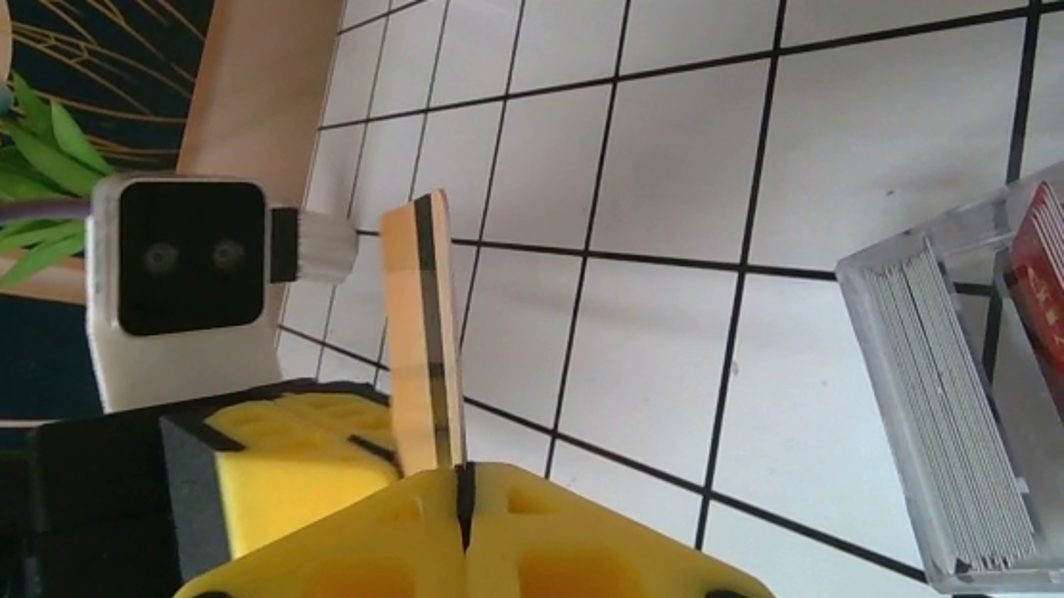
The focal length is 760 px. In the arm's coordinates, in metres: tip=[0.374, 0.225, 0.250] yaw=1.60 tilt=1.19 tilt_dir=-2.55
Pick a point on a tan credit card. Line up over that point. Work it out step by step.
Tan credit card: at (426, 388)
Spot straight below the gripper: (1044, 538)
Error right in the image: about -0.026 m
Error up in the image: about 0.023 m
Image right, in the arm's axes = (cos(yaw), sin(yaw)) = (cos(1.60), sin(1.60)) = (-0.029, 1.000)
Image up, in the arm's axes = (-sin(yaw), cos(yaw)) = (-1.000, -0.029)
Move = error right * image right + error up * image up = -0.026 * (-0.029, 1.000) + 0.023 * (-1.000, -0.029) = (-0.022, -0.027) m
Goal = tip + move = (0.374, 0.225) + (-0.022, -0.027) = (0.352, 0.198) m
Length of the move = sqrt((-0.022)^2 + (-0.027)^2) = 0.035 m
Lined up to begin with (within 0.02 m)? 0.035 >= 0.02, so no
